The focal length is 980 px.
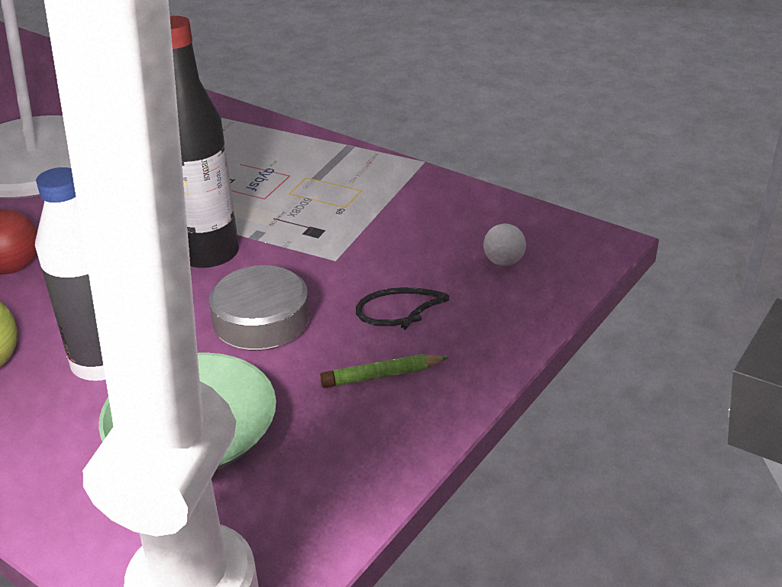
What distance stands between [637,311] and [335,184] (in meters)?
1.215

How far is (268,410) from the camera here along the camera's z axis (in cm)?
74.4

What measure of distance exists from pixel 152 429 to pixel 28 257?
1.568ft

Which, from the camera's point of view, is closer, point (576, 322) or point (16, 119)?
point (576, 322)

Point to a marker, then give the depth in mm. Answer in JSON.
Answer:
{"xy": [378, 370], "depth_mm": 798}

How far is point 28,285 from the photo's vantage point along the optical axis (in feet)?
3.022

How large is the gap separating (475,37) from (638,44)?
0.541m

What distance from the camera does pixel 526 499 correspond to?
1696mm

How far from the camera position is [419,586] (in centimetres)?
155.7

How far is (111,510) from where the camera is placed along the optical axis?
0.541 metres

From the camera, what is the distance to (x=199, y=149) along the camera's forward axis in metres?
0.865

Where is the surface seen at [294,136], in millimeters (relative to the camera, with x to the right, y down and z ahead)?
(-113, -183, 1146)

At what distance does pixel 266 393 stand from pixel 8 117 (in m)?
0.651

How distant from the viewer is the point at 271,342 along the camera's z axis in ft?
2.722

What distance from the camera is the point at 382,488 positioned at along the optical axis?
71.1cm

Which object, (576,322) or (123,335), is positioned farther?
(576,322)

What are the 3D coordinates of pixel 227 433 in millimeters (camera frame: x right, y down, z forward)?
(-94, 80, 563)

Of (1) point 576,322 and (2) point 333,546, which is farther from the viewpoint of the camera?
(1) point 576,322
